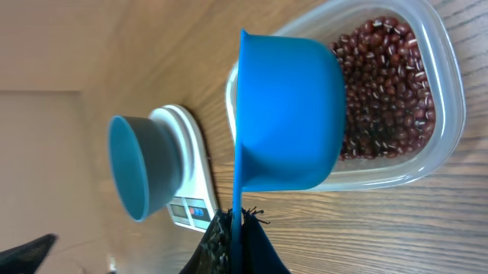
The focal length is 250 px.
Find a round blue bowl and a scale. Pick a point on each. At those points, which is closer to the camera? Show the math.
Round blue bowl: pixel (145, 157), depth ≈ 32.4 cm
Scale: pixel (192, 205), depth ≈ 41.6 cm
Depths: 32.4 < 41.6
Closer: round blue bowl
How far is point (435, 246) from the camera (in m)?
0.188
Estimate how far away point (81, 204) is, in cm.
99.7
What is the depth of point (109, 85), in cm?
71.4
